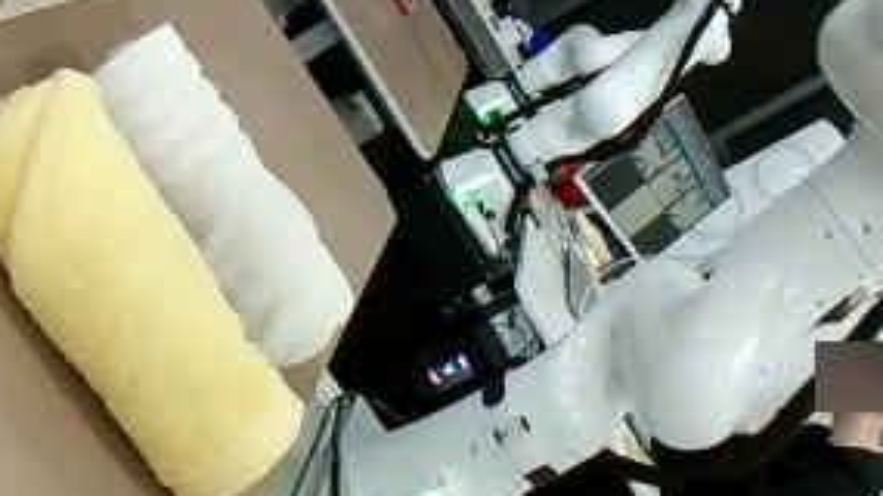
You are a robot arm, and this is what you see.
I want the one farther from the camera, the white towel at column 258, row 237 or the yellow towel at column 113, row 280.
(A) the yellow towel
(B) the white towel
(B) the white towel
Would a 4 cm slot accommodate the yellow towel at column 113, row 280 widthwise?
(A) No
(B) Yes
(A) No
